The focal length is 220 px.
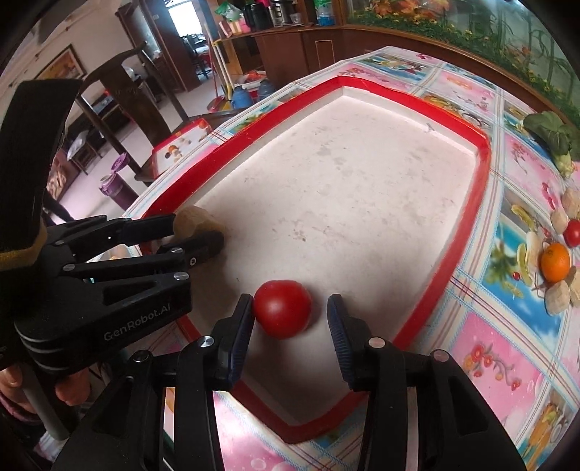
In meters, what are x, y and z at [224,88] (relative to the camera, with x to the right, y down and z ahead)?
(-0.576, -1.383, 1.600)

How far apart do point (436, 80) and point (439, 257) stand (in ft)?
1.20

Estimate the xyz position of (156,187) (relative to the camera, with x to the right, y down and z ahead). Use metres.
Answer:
(-0.146, -0.060, 0.210)

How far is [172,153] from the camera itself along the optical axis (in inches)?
27.92

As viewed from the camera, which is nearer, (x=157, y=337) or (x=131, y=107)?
(x=157, y=337)

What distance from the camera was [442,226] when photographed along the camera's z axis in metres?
0.14

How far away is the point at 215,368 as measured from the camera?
6.7 cm

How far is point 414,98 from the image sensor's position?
178 millimetres

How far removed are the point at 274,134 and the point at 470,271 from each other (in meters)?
0.22

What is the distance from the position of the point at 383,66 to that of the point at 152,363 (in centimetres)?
48.9

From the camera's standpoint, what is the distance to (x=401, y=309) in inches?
4.59

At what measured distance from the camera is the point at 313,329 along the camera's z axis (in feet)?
0.40

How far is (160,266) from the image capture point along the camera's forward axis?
95mm

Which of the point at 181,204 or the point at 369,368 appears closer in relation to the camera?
the point at 369,368

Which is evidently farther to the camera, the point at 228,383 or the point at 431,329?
the point at 431,329

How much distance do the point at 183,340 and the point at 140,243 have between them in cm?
8.0

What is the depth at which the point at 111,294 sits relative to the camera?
65 mm

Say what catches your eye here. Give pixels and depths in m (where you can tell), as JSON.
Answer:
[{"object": "small tomato", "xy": [572, 232]}, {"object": "red tomato", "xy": [283, 313], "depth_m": 0.104}, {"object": "yellowish ribbed block", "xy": [195, 219], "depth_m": 0.146}]
